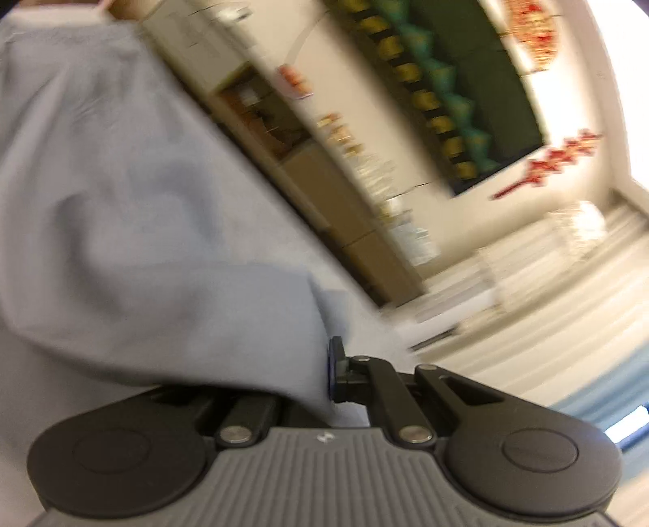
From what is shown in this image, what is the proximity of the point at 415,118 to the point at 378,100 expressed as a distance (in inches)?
9.07

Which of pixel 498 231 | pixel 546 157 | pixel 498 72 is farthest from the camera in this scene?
pixel 498 231

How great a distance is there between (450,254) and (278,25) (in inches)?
75.60

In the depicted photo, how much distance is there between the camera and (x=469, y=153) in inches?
60.64

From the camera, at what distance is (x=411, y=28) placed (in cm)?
111.9

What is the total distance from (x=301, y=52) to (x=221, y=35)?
1.615 ft

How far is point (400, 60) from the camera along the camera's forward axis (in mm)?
1243

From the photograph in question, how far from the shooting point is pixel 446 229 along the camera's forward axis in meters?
1.98

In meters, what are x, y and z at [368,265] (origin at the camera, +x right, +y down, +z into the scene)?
(0.240, -0.061, 1.753)

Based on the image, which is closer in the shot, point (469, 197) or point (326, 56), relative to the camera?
point (326, 56)

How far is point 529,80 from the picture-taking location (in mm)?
1270

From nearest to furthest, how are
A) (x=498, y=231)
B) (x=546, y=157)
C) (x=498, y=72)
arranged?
1. (x=498, y=72)
2. (x=546, y=157)
3. (x=498, y=231)

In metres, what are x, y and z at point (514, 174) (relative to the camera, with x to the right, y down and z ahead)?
(1.273, -0.694, 1.680)

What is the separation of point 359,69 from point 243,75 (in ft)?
2.07

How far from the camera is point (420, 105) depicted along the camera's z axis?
55.02 inches

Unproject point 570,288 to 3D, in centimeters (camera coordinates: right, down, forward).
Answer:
(171.2, 8.3, 161.3)

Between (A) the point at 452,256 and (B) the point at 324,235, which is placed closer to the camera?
(B) the point at 324,235

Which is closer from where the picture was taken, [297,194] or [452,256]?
[297,194]

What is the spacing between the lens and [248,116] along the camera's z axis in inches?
51.59

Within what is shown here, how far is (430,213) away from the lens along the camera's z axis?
1906 millimetres

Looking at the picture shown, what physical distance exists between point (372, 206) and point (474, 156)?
0.72 metres

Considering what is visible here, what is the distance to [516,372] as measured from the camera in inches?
62.82

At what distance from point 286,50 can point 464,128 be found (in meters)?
1.09
